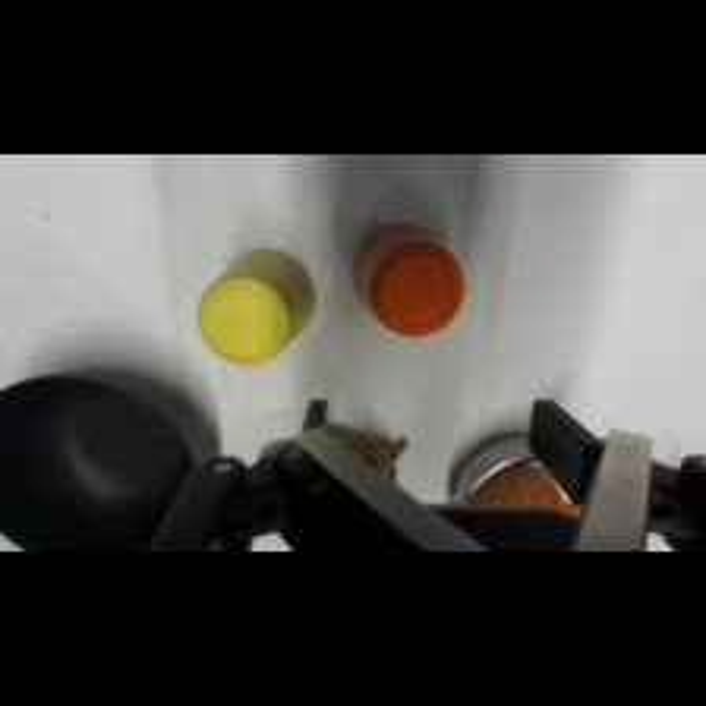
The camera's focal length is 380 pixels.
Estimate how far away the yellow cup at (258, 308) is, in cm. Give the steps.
True size ≈ 5.5 cm
Edge pixels: (223, 274), (288, 338)
Size in pixels = sqrt((288 - 223)^2 + (338 - 274)^2) = 91 px
Distance from the camera = focal length * true size / size in pixels = 380 * 5.5 / 91 = 23.0 cm
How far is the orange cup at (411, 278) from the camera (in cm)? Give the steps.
True size ≈ 5.6 cm
Edge pixels: (375, 315), (444, 246)
Size in pixels = sqrt((444 - 375)^2 + (315 - 246)^2) = 98 px
Distance from the camera = focal length * true size / size in pixels = 380 * 5.6 / 98 = 21.7 cm
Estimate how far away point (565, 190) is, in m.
0.289
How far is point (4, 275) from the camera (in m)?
0.301
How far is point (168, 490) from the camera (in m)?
0.355
